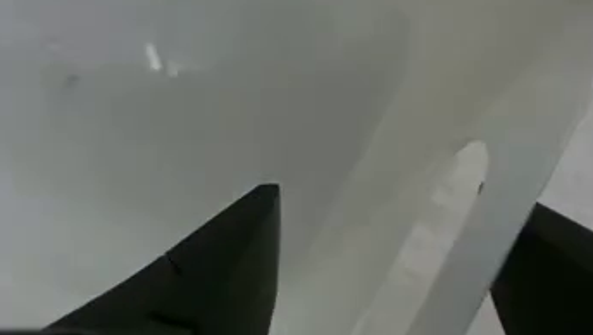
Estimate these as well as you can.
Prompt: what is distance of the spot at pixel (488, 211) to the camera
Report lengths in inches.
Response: The distance between the lens and the spot at pixel (488, 211) is 3.9 in.

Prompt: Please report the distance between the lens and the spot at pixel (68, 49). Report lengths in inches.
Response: The camera sees the spot at pixel (68, 49) at a depth of 6.6 in.

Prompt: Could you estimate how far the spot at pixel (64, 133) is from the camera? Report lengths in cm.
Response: From the viewpoint of this photo, the spot at pixel (64, 133) is 17.3 cm away.

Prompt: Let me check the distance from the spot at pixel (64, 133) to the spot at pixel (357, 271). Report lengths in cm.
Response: Between the spot at pixel (64, 133) and the spot at pixel (357, 271), the distance is 9.8 cm.

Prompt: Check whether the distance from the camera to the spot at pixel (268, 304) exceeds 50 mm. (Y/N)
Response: Y

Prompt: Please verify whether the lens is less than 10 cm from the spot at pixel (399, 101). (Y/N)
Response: N

